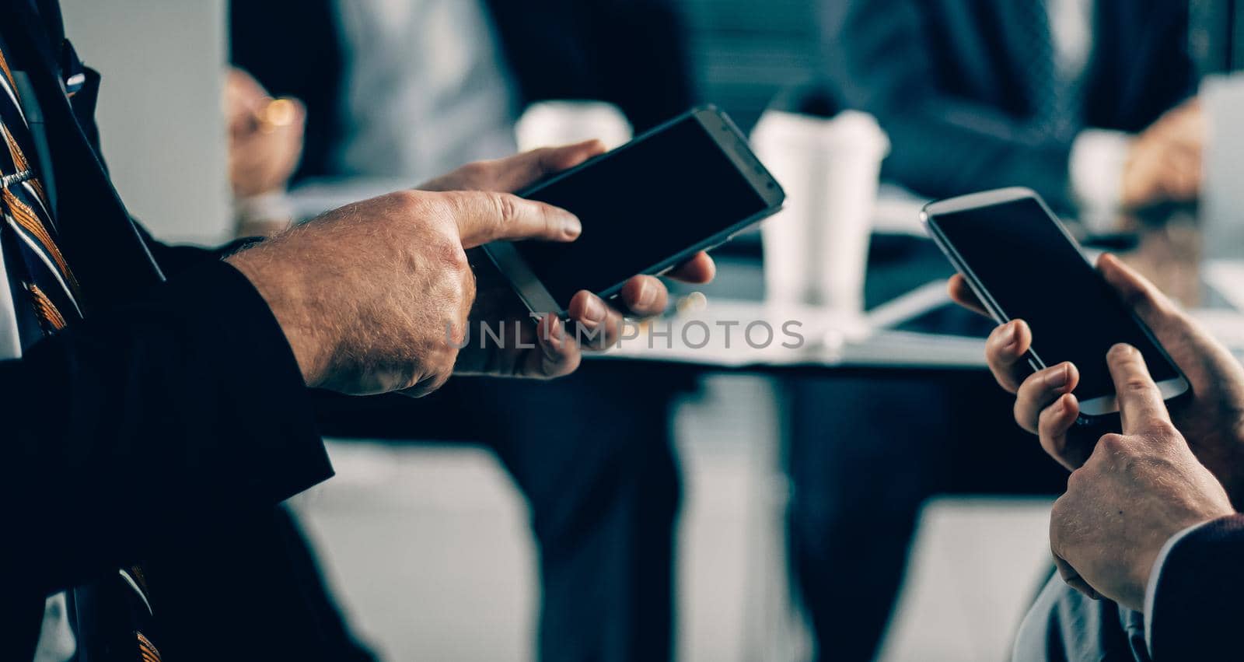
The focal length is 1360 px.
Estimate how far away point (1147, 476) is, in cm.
53.4
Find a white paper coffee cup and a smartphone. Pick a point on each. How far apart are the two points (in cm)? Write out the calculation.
White paper coffee cup: at (821, 205), depth ≈ 83.1 cm
Smartphone: at (641, 209), depth ≈ 66.2 cm
Gap across the image ≈ 11.4 cm
Depth gap = 83.1 − 66.2 = 16.9 cm
Total distance = √(gap across the image² + depth gap²) = √(11.4² + 16.9²) = 20.4 cm
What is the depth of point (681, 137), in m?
0.682
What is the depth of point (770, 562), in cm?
112.3
